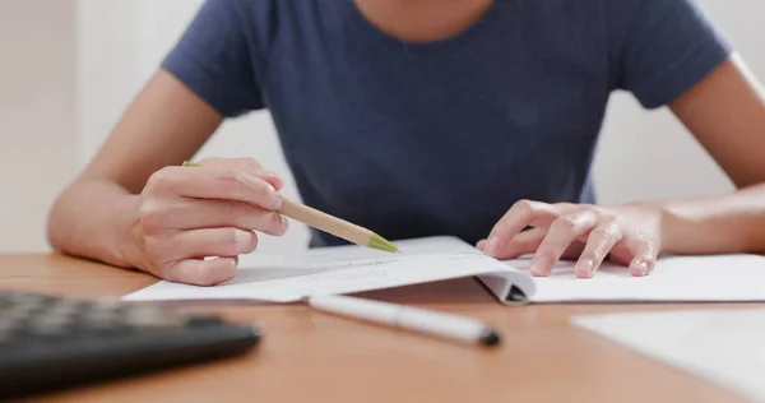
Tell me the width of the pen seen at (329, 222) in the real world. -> That'd be about 0.8 cm.
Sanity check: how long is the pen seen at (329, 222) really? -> I'd say 12.9 cm.
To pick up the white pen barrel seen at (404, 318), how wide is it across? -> Roughly 0.9 cm.
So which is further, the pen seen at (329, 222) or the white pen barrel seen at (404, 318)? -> The pen is the more distant one.
